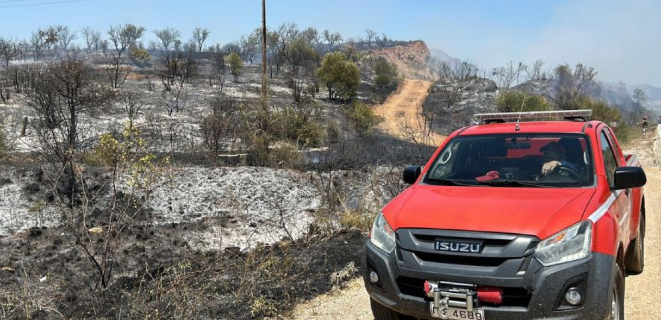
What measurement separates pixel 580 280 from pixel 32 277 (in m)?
9.16

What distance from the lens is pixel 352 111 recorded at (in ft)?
114

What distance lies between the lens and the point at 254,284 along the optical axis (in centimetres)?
537

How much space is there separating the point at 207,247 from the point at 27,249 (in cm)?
385

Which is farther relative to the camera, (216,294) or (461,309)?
(216,294)

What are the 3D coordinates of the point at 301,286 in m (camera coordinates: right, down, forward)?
(-0.31, 1.34, 5.53)

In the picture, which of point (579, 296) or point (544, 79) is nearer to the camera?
point (579, 296)

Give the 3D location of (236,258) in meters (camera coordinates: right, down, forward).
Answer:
(-1.29, 1.36, 7.13)

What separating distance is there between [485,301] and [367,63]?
74.9m

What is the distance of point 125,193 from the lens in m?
14.6

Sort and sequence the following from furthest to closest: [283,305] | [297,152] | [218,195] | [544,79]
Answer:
[544,79] > [297,152] > [218,195] > [283,305]

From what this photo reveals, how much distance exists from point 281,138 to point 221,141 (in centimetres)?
252

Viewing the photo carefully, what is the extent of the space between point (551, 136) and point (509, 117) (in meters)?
0.91

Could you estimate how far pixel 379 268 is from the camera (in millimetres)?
3739

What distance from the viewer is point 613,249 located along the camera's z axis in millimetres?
3563

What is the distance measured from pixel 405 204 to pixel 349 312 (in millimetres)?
1381

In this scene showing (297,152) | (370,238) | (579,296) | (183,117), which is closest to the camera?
(579,296)

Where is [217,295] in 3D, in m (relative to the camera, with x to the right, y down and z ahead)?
(-1.19, 1.42, 5.43)

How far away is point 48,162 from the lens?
1642 cm

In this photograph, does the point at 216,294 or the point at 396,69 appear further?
the point at 396,69

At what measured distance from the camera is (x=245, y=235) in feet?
39.0

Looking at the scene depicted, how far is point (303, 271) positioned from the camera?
6.05 meters

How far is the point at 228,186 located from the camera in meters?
15.5
